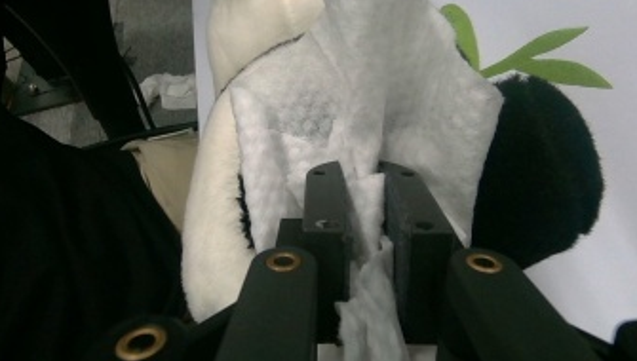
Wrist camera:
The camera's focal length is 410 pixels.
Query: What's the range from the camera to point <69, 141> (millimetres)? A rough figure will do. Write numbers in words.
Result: One thousand two hundred five millimetres
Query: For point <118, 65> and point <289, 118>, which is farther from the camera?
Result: Point <118, 65>
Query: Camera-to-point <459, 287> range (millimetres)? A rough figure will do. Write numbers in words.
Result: Sixty-four millimetres
